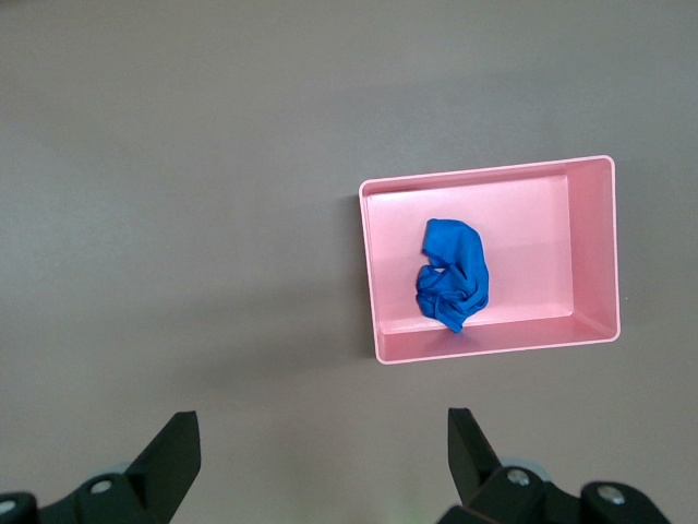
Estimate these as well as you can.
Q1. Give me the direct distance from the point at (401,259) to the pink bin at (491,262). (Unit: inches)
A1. 5.3 inches

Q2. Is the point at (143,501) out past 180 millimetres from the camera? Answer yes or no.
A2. no

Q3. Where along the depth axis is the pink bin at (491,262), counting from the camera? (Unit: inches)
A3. 25.1 inches

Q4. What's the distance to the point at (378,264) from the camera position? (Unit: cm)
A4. 64.3 centimetres

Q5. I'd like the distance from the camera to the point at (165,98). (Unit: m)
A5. 0.616 metres

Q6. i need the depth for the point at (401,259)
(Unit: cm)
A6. 64.1 centimetres

